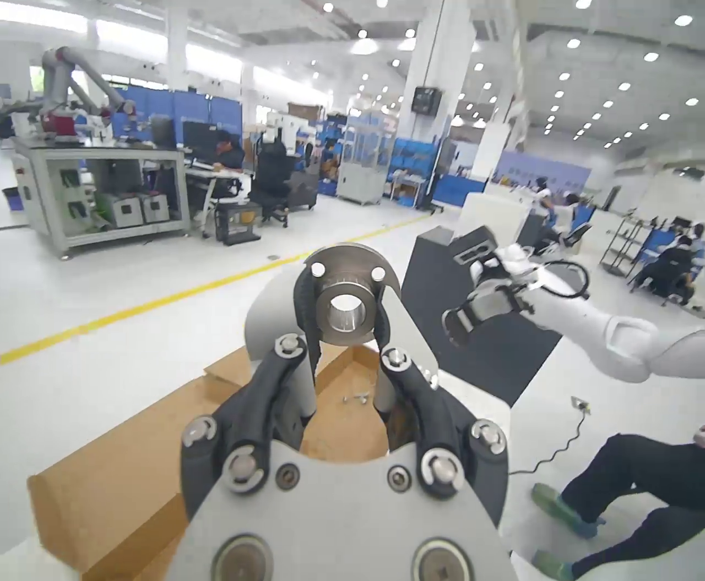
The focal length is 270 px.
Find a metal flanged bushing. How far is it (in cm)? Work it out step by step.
Position in the image: (351, 275)
Edge pixels: (347, 243), (365, 342)
Size in the image = √((365 - 347)² + (342 - 243)²) = 101 px
Real size ≈ 5.1 cm
Distance = focal length × real size / size in the image = 270 × 5.1 / 101 = 13.6 cm
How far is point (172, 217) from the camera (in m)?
3.018
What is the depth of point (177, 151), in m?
2.647
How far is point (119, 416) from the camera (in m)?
1.183
